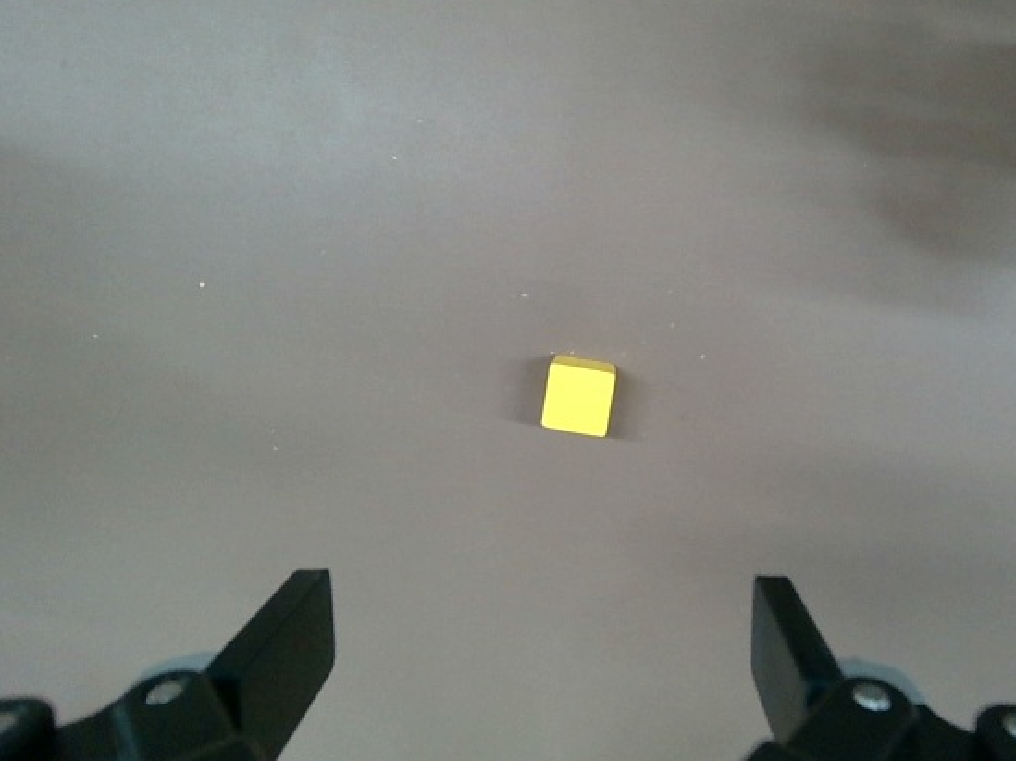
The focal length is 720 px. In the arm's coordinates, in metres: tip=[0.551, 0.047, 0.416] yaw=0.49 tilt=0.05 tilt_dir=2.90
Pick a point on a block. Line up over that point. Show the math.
Block: at (578, 402)
Going straight down, the gripper lands at: (596, 371)
Offset right in the image: about -0.014 m
Offset up in the image: about -0.023 m
Image right, in the arm's axes = (cos(yaw), sin(yaw)) = (cos(0.49), sin(0.49)) = (0.882, 0.471)
Image up, in the arm's axes = (-sin(yaw), cos(yaw)) = (-0.471, 0.882)
Move = offset right * image right + offset up * image up = -0.014 * (0.882, 0.471) + (-0.023) * (-0.471, 0.882) = (-0.002, -0.027) m
Target = tip + move = (0.551, 0.047) + (-0.002, -0.027) = (0.549, 0.020) m
Length of the move = sqrt((-0.002)^2 + (-0.027)^2) = 0.027 m
Lined up to begin with (within 0.02 m)? 0.027 >= 0.02, so no
